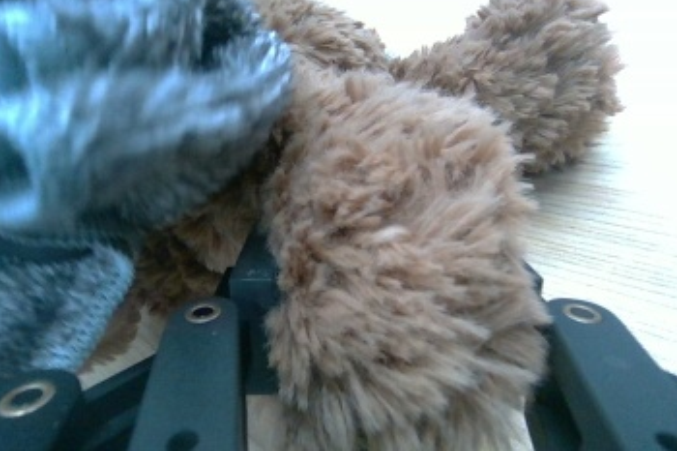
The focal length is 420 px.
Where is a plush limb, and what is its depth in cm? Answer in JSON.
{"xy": [530, 59], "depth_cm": 14.2}
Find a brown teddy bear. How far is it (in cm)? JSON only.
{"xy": [380, 188], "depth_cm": 6.9}
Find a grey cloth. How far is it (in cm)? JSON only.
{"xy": [142, 70], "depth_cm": 6.3}
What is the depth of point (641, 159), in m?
0.166
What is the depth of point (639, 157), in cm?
16.7
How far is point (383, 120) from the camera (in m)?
0.078
